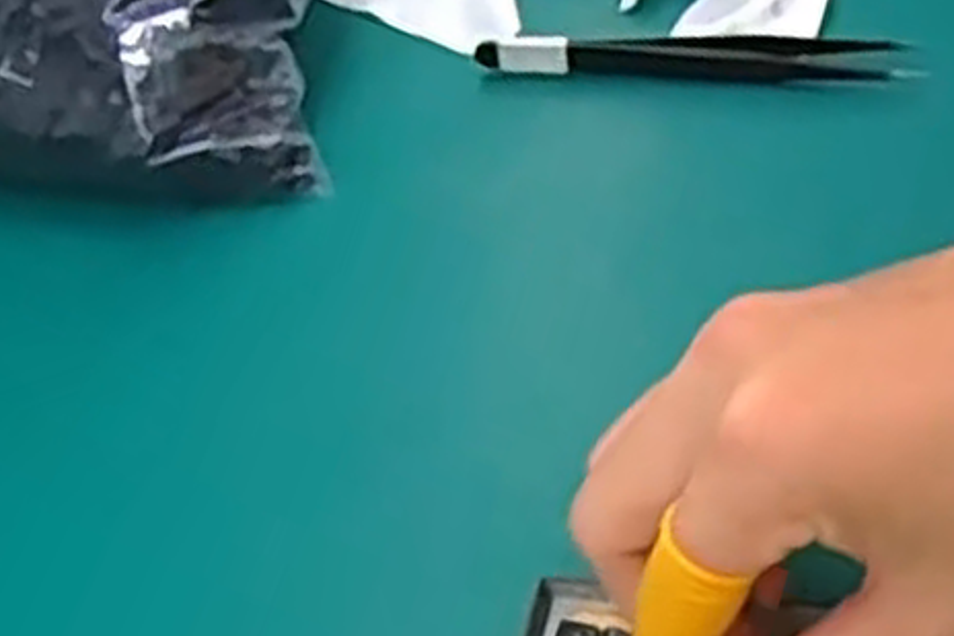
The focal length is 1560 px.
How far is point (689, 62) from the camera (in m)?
0.436
